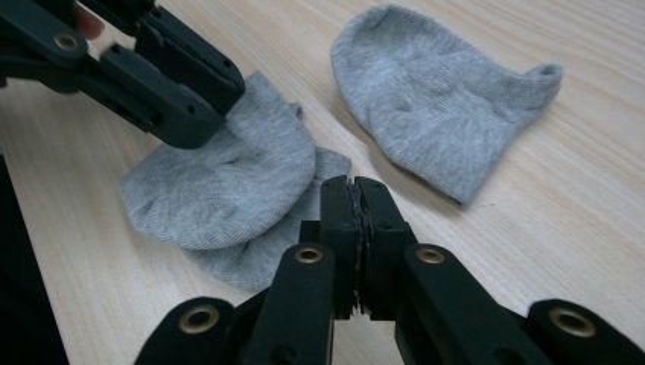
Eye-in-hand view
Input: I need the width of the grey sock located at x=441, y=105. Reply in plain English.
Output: I'd put it at 91 mm.
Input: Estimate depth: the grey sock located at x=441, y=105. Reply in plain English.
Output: Its depth is about 153 mm.
